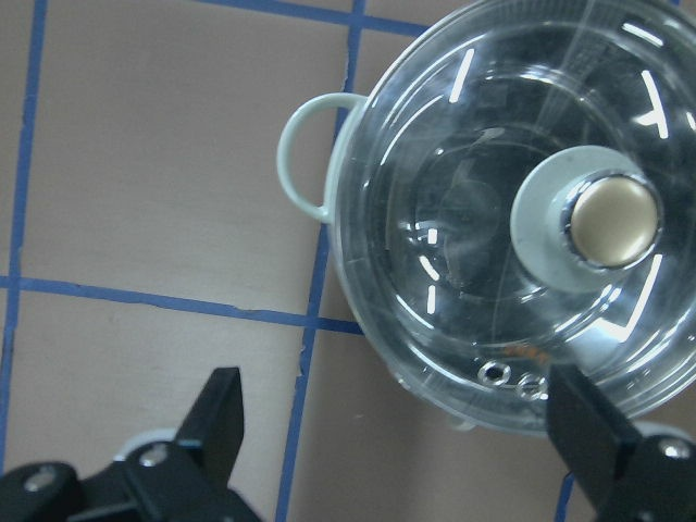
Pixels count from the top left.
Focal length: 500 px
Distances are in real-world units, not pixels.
The segment joining the point at (x=342, y=252) and the point at (x=103, y=297) has a length of twenty-three centimetres.
The distance from the point at (x=104, y=367) to the point at (x=364, y=454) is twenty-two centimetres.
The depth of the point at (x=104, y=367) is forty centimetres.
From where the picture was taken, the point at (x=636, y=44) is about twenty-five centimetres away.
The depth of the point at (x=364, y=454) is forty-one centimetres.
The depth of the point at (x=319, y=259) is forty centimetres.
